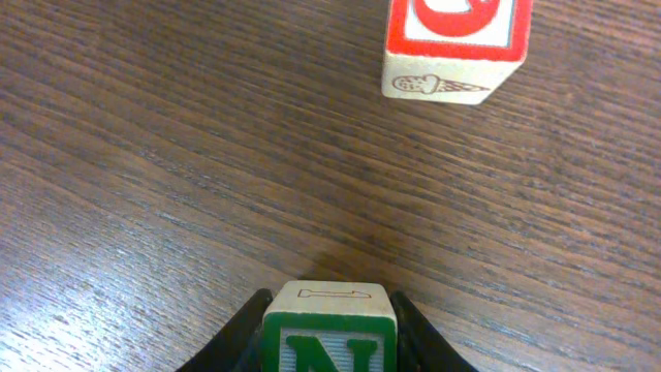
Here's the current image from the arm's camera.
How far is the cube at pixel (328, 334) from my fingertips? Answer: 0.022 m.
